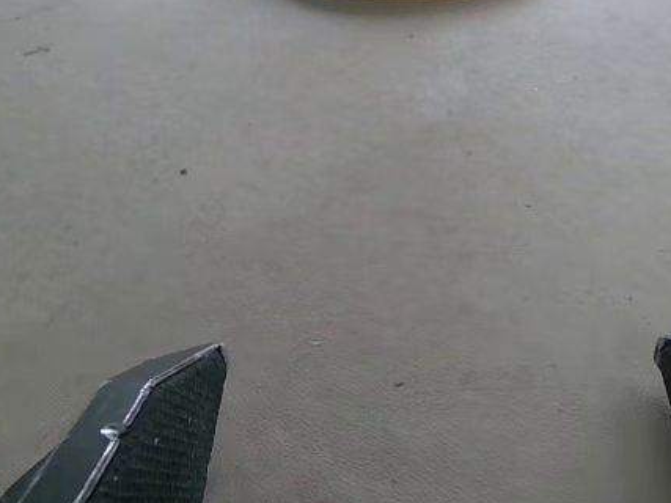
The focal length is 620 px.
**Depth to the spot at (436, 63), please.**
About 19.6 centimetres

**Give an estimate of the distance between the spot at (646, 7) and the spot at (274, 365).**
About 19.3 centimetres

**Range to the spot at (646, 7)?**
About 21.7 centimetres

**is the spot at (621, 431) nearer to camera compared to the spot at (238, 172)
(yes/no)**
Yes

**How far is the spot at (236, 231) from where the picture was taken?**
About 14.4 centimetres

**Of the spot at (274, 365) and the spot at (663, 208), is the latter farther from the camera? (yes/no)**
Yes

